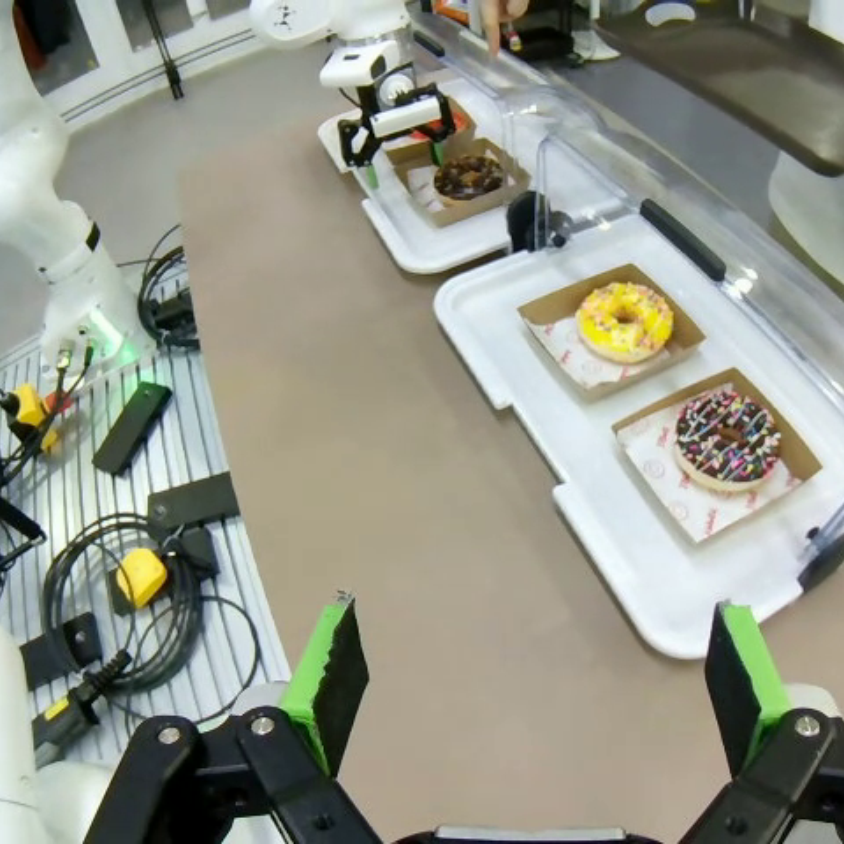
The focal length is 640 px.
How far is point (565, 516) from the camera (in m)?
0.512
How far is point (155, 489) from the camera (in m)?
0.755
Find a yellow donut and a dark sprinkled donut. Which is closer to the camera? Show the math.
Yellow donut: at (626, 320), depth ≈ 62.2 cm
Dark sprinkled donut: at (466, 176), depth ≈ 77.9 cm
Comparison: 62.2 < 77.9
Closer to the camera: yellow donut
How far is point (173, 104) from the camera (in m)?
3.146
